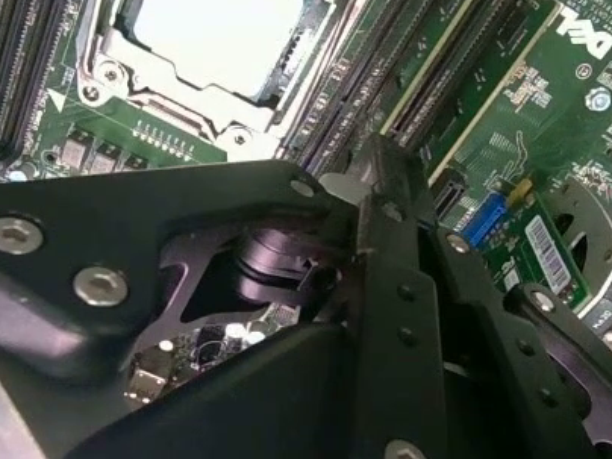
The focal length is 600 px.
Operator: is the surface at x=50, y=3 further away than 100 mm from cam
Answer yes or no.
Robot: Yes
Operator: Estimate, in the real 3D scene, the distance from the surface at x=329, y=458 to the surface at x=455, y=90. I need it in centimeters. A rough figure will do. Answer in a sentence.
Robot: The direct distance between the surface at x=329, y=458 and the surface at x=455, y=90 works out to 15 cm.
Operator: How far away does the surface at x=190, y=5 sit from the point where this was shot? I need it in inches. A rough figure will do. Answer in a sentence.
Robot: Along the camera's viewing axis, the surface at x=190, y=5 is 7 in out.
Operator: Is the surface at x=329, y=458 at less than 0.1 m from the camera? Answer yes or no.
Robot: Yes
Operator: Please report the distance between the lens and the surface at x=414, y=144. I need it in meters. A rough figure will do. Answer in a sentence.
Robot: The estimated depth of the surface at x=414, y=144 from the camera is 0.20 m.
